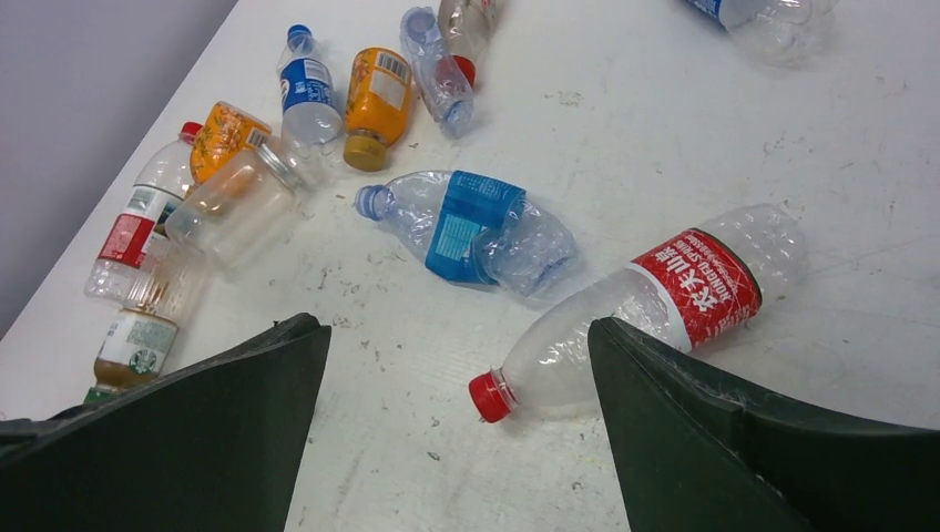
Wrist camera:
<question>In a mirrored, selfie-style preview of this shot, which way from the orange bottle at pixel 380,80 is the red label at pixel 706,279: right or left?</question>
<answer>left</answer>
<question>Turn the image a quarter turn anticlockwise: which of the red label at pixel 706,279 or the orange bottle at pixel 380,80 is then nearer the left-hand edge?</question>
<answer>the orange bottle</answer>
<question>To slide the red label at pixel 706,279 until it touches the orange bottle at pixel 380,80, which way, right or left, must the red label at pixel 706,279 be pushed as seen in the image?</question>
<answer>left</answer>
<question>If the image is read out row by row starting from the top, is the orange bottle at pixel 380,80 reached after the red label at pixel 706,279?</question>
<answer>no</answer>
